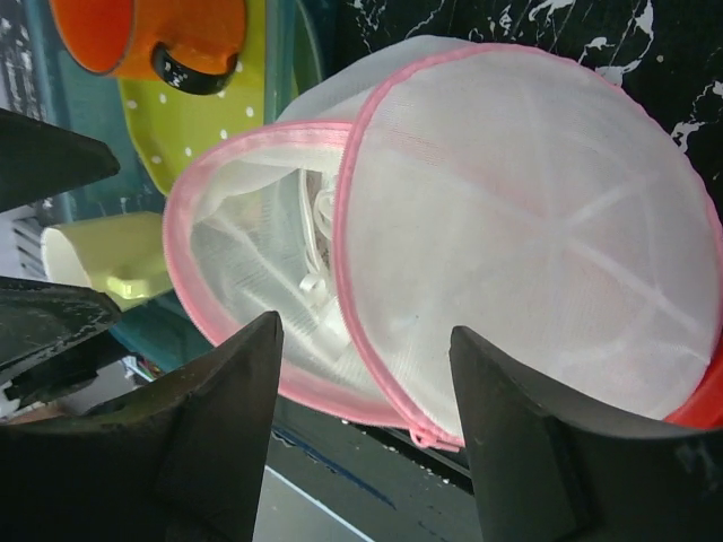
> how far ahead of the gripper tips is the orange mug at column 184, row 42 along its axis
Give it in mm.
192 millimetres
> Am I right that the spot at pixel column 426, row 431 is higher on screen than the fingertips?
no
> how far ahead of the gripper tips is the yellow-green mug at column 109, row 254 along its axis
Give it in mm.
154 millimetres
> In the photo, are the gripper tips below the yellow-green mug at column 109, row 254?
yes
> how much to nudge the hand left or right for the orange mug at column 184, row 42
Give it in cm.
left by 10.5 centimetres
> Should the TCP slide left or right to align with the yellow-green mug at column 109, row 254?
left
